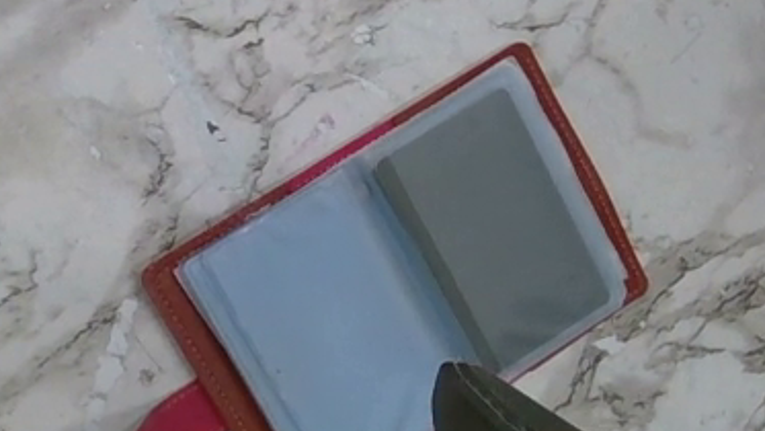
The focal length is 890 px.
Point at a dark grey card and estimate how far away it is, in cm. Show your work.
Pixel: (476, 200)
Edges: (436, 125), (559, 336)
Size in the image = sqrt((559 - 436)^2 + (336 - 125)^2) = 244 px
Real size: about 8.6 cm
Depth = focal length * real size / size in the image = 890 * 8.6 / 244 = 31.4 cm
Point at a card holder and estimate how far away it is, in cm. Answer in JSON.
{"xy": [433, 251], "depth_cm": 30.1}
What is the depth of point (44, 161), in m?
0.28
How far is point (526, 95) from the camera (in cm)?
30.7
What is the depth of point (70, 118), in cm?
28.4
